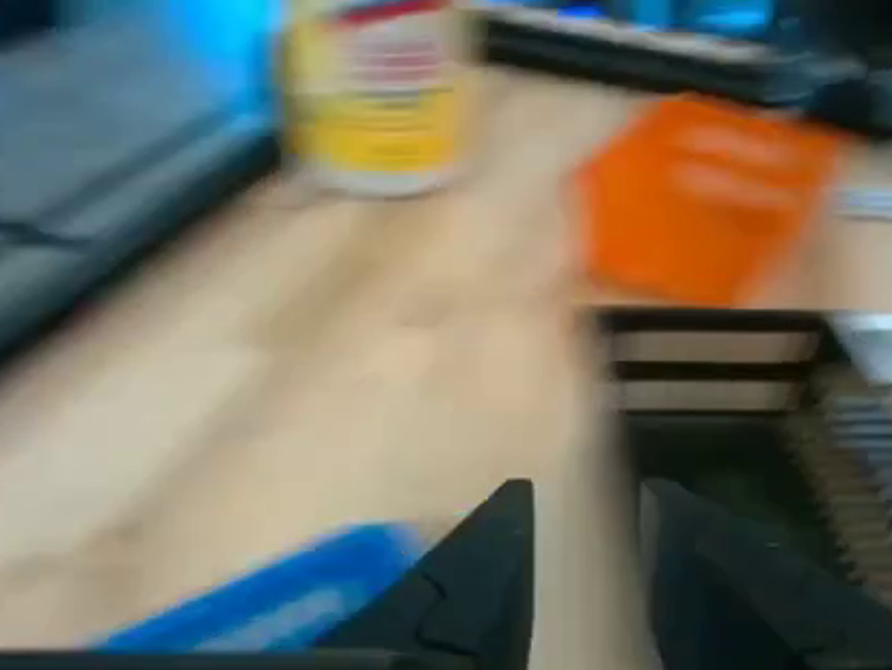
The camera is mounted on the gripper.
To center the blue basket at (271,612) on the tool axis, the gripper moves 7.5 centimetres left and 5.6 centimetres down.
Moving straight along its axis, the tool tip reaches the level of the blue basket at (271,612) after 4.9 centimetres.
